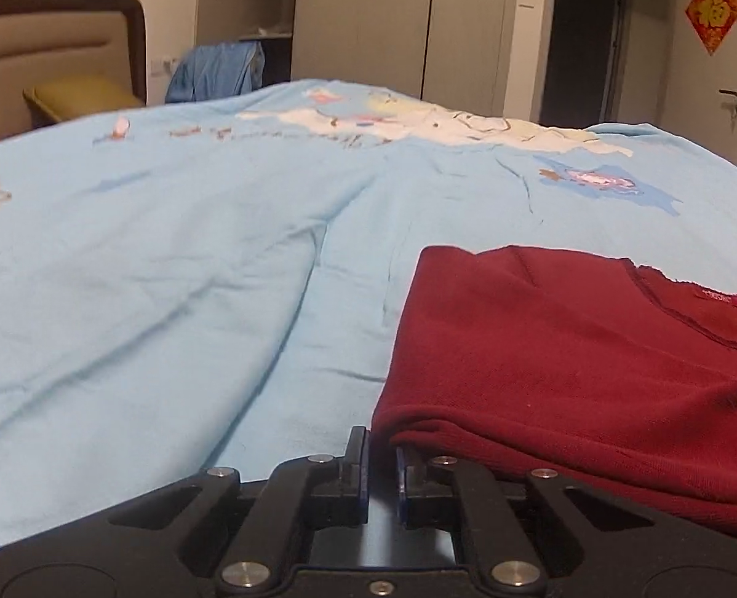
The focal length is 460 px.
Say how much deeper the point at x=242, y=19 sits than the point at x=669, y=174. Give it in centimeters. Roughly is fine. Spell it out. One hundred eighty-three centimetres.
